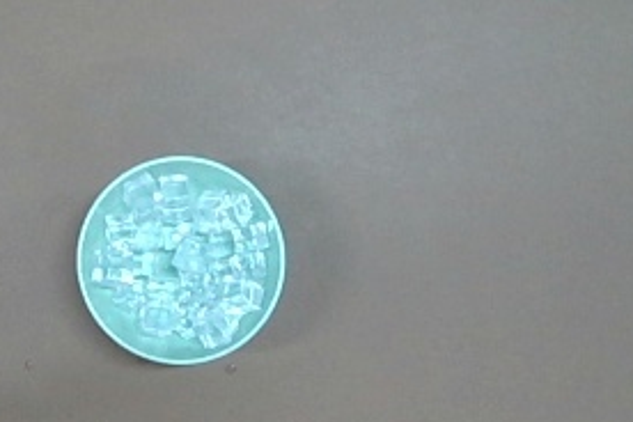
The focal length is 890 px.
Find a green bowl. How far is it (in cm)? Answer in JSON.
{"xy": [175, 349], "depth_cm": 59.7}
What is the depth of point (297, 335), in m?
0.63
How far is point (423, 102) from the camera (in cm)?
61.9
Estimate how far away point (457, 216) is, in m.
0.62
